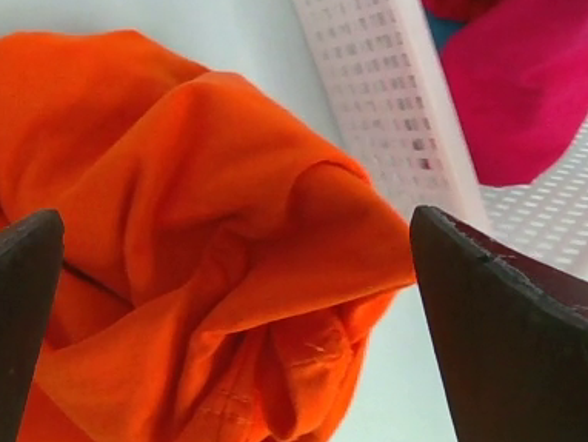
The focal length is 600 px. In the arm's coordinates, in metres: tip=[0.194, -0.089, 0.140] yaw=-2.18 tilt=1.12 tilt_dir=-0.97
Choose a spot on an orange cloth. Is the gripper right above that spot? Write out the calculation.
Orange cloth: pixel (239, 257)
Going straight down, the gripper lands at: (153, 223)
Offset right in the image ≈ 0.024 m
Offset up in the image ≈ -0.011 m
Image right, in the arm's axes = (cos(yaw), sin(yaw)) = (cos(-2.18), sin(-2.18)) = (-0.572, -0.820)
Image up, in the arm's axes = (-sin(yaw), cos(yaw)) = (0.820, -0.572)
Move = offset right * image right + offset up * image up = 0.024 * (-0.572, -0.820) + (-0.011) * (0.820, -0.572) = (-0.023, -0.013) m
Goal = tip + move = (0.194, -0.089) + (-0.023, -0.013) = (0.171, -0.102) m
Distance to move = sqrt((-0.023)^2 + (-0.013)^2) = 0.026 m
Lined up (within 0.02 m)? 0.026 >= 0.02, so no
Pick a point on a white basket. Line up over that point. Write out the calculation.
White basket: pixel (577, 219)
Going straight down, the gripper lands at: (153, 223)
Offset right in the image ≈ 0.281 m
Offset up in the image ≈ -0.001 m
Image right, in the arm's axes = (cos(yaw), sin(yaw)) = (cos(-2.18), sin(-2.18)) = (-0.572, -0.820)
Image up, in the arm's axes = (-sin(yaw), cos(yaw)) = (0.820, -0.572)
Move = offset right * image right + offset up * image up = 0.281 * (-0.572, -0.820) + (-0.001) * (0.820, -0.572) = (-0.162, -0.230) m
Goal = tip + move = (0.194, -0.089) + (-0.162, -0.230) = (0.032, -0.319) m
Distance to move = sqrt((-0.162)^2 + (-0.230)^2) = 0.281 m
Already lined up (within 0.02 m)? 0.281 >= 0.02, so no
